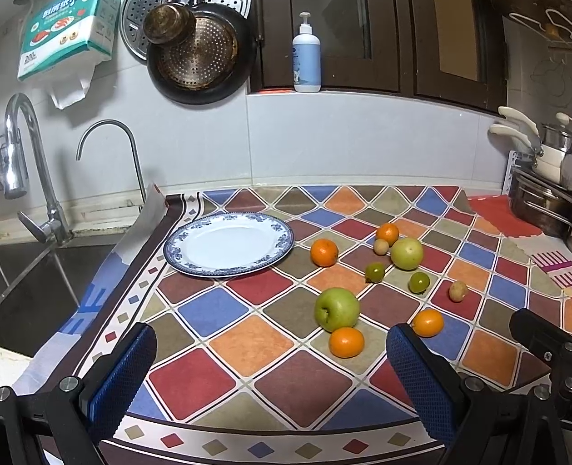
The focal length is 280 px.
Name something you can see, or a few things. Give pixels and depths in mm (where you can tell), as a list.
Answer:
- steel sink [16, 292]
- soap bottle [306, 55]: 499 mm

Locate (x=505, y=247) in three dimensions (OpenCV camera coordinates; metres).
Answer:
(0.444, 0.022, 0.434)

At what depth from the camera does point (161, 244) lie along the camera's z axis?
47.8 cm

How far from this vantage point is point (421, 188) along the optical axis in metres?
0.608

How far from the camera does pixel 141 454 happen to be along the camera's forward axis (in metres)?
0.152

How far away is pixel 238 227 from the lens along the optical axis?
52.0 cm

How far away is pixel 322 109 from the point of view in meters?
0.553

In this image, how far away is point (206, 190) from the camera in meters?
0.595

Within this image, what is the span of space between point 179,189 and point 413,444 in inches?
24.87

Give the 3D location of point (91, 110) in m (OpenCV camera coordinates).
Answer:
(-0.454, -0.299, 0.498)

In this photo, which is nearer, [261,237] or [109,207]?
[261,237]

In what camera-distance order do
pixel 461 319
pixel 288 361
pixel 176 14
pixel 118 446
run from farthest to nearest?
1. pixel 176 14
2. pixel 461 319
3. pixel 288 361
4. pixel 118 446

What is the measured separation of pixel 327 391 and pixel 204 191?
492mm

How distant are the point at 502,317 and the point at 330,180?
45.4 centimetres

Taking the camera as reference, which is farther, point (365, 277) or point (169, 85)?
point (169, 85)

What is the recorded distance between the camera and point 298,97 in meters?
0.539

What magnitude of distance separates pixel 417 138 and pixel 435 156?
7.2cm

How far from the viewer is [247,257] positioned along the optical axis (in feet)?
1.407
